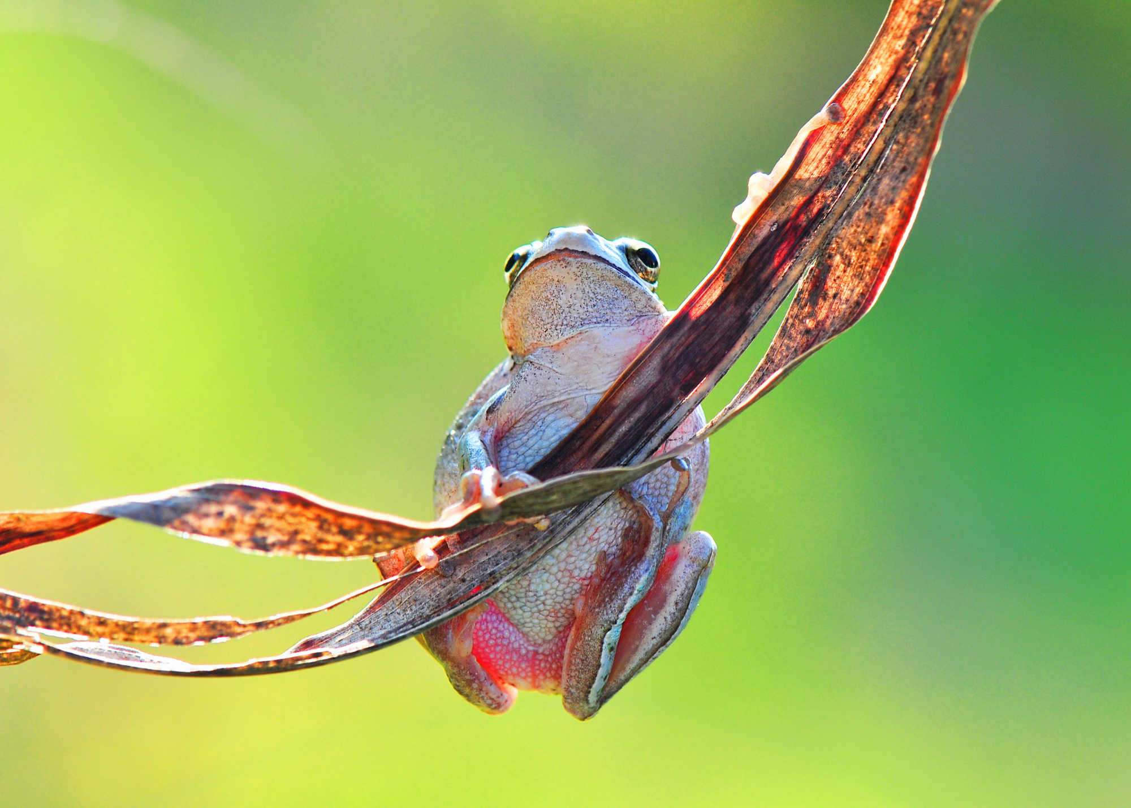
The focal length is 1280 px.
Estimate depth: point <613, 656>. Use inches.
3.8in.
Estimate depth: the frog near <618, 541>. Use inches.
3.8in.
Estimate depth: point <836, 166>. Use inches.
3.4in.
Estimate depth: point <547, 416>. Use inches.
3.9in.
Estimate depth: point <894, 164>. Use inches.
3.3in.
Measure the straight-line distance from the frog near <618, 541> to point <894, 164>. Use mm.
34mm.
